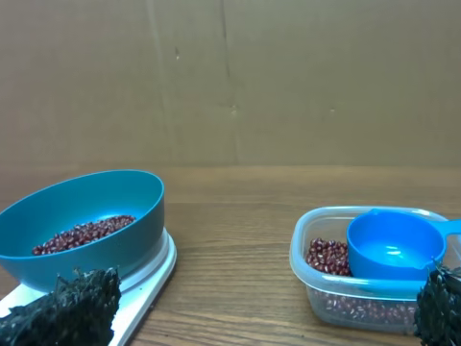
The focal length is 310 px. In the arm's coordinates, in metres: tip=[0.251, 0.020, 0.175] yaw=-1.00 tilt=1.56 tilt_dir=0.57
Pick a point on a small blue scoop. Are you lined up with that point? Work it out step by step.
Small blue scoop: pixel (396, 239)
Spot straight below the gripper: below the image
Error right in the image ≈ 0.122 m
Error up in the image ≈ 0.196 m
Image right, in the arm's axes = (cos(yaw), sin(yaw)) = (cos(-1.00), sin(-1.00)) = (0.540, -0.841)
Image up, in the arm's axes = (-sin(yaw), cos(yaw)) = (0.841, 0.540)
Move = error right * image right + error up * image up = 0.122 * (0.540, -0.841) + 0.196 * (0.841, 0.540) = (0.231, 0.003) m
New position = tip + move = (0.251, 0.020) + (0.231, 0.003) = (0.482, 0.023) m
Distance to move = sqrt(0.231^2 + 0.003^2) = 0.231 m
Lined up (within 0.02 m)? 0.231 >= 0.02, so no
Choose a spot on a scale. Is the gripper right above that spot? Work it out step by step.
Scale: pixel (142, 284)
Spot straight below the gripper: below the image
Error right in the image ≈ -0.147 m
Error up in the image ≈ 0.173 m
Image right, in the arm's axes = (cos(yaw), sin(yaw)) = (cos(-1.00), sin(-1.00)) = (0.540, -0.841)
Image up, in the arm's axes = (-sin(yaw), cos(yaw)) = (0.841, 0.540)
Move = error right * image right + error up * image up = -0.147 * (0.540, -0.841) + 0.173 * (0.841, 0.540) = (0.066, 0.217) m
New position = tip + move = (0.251, 0.020) + (0.066, 0.217) = (0.317, 0.237) m
Distance to move = sqrt(0.066^2 + 0.217^2) = 0.227 m
Lined up (within 0.02 m)? 0.227 >= 0.02, so no
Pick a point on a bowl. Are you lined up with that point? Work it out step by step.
Bowl: pixel (101, 195)
Spot straight below the gripper: below the image
Error right in the image ≈ -0.231 m
Error up in the image ≈ 0.278 m
Image right, in the arm's axes = (cos(yaw), sin(yaw)) = (cos(-1.00), sin(-1.00)) = (0.540, -0.841)
Image up, in the arm's axes = (-sin(yaw), cos(yaw)) = (0.841, 0.540)
Move = error right * image right + error up * image up = -0.231 * (0.540, -0.841) + 0.278 * (0.841, 0.540) = (0.109, 0.344) m
New position = tip + move = (0.251, 0.020) + (0.109, 0.344) = (0.360, 0.364) m
Distance to move = sqrt(0.109^2 + 0.344^2) = 0.361 m
Lined up (within 0.02 m)? 0.361 >= 0.02, so no
